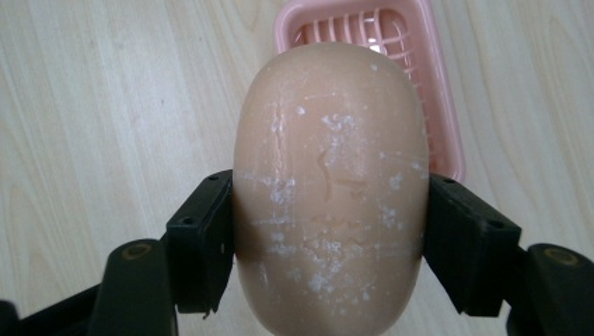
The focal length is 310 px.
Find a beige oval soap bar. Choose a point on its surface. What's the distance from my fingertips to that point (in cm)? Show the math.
Where the fingertips would meet: pixel (320, 185), depth ≈ 11.2 cm
Beige oval soap bar: pixel (331, 175), depth ≈ 6.9 cm
Ahead = object depth − fingertip depth = 6.9 − 11.2 = -4.3 cm
Right of the fingertips ≈ -0.1 cm
Down from the fingertips ≈ -0.5 cm
Straight-line distance = √(ahead² + right² + down²) = √((-4.3)² + (-0.1)² + (-0.5)²) = 4.3 cm
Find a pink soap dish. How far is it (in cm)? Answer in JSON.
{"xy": [388, 25], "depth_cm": 16.6}
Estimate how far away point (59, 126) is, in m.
0.19
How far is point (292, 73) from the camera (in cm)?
7.4
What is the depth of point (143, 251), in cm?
6.4
